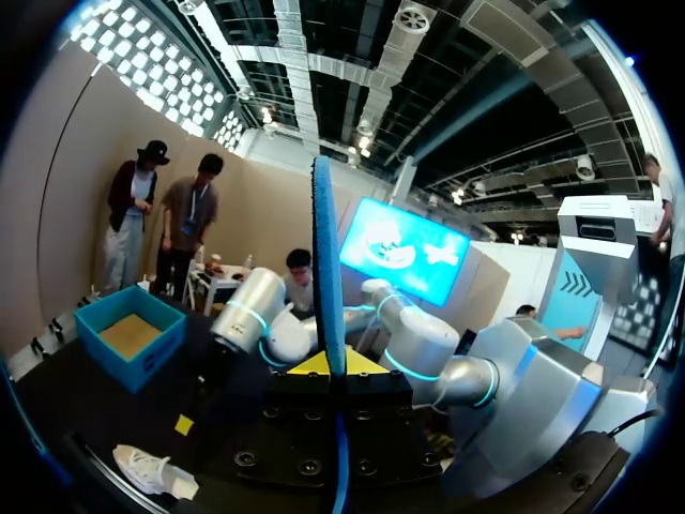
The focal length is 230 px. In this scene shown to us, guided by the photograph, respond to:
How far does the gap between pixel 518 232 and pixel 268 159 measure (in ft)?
27.361

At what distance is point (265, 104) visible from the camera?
4.991m

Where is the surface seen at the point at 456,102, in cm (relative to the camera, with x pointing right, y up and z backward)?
(220.1, 304.7, -308.7)

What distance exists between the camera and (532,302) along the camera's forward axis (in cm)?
203.1

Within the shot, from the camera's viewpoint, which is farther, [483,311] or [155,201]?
[483,311]

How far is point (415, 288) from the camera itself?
73.34 inches

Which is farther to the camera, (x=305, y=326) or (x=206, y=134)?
(x=206, y=134)

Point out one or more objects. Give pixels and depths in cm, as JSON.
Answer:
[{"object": "insole", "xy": [326, 268], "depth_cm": 8.9}]

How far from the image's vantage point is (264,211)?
2.425 metres

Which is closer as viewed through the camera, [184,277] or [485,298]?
[184,277]

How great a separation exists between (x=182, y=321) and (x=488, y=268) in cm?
286.4

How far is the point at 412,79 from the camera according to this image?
3.057 metres

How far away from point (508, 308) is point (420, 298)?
1.627 m

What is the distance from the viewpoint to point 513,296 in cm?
235.2

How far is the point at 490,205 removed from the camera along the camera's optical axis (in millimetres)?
5581

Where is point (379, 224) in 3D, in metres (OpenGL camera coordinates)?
(0.339, 0.334, -1.952)

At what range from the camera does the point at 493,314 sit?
2.439 m

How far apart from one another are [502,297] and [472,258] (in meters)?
0.910
